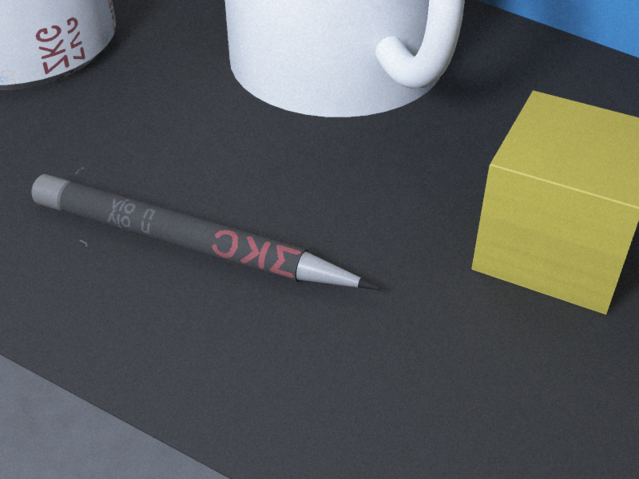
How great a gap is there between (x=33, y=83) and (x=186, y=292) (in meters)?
0.12

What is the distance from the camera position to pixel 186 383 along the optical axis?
215 mm

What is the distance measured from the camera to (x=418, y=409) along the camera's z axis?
209 mm

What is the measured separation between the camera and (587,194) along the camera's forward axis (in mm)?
210

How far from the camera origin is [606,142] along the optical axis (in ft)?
0.74

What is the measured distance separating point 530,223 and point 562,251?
0.037ft

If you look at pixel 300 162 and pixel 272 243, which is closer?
pixel 272 243

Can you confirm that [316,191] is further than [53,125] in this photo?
No

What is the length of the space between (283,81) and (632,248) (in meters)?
0.13

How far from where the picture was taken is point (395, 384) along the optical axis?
0.704 ft

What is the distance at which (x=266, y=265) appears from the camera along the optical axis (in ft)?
0.78

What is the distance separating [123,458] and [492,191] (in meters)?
1.09

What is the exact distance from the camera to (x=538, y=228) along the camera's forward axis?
223mm

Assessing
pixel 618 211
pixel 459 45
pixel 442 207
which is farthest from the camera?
pixel 459 45

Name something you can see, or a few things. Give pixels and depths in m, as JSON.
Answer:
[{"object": "pen", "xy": [191, 232], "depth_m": 0.243}]

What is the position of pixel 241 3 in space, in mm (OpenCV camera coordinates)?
(-26, -79, 288)

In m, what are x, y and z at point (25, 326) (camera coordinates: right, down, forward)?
(-0.079, 0.023, 0.229)

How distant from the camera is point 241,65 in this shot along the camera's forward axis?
306 mm
